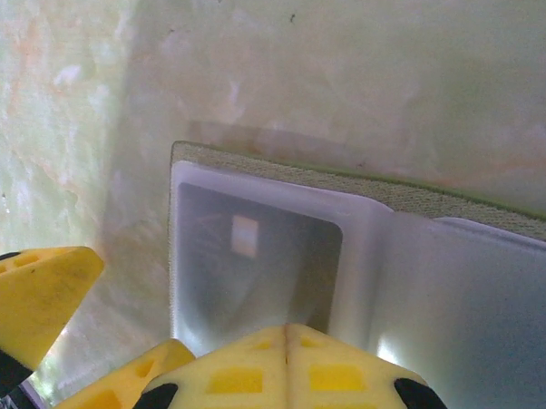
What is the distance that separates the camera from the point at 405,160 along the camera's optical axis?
3.29 inches

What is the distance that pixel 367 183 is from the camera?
84mm

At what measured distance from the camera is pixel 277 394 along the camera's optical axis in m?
0.06

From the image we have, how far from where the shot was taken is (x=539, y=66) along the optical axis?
0.215ft

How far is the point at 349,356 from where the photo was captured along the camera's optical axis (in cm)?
7.2

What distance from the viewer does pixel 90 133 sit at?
17.1cm

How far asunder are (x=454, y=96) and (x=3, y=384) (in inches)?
8.48

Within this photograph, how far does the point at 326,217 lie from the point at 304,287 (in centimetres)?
2.2

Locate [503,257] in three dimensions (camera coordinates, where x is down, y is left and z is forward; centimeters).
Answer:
(1.1, -4.6, 6.9)

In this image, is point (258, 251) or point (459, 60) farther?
point (258, 251)

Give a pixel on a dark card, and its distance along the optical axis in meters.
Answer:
(258, 267), 0.107 meters

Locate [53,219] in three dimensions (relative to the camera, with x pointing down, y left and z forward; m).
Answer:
(0.009, 0.134, 0.217)

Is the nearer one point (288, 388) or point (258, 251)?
point (288, 388)

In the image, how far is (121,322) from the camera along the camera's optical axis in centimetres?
18.8

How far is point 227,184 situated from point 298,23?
0.161 feet

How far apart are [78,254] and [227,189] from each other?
0.11 meters

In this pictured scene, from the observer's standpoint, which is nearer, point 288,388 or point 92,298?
point 288,388

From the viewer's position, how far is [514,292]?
0.226ft
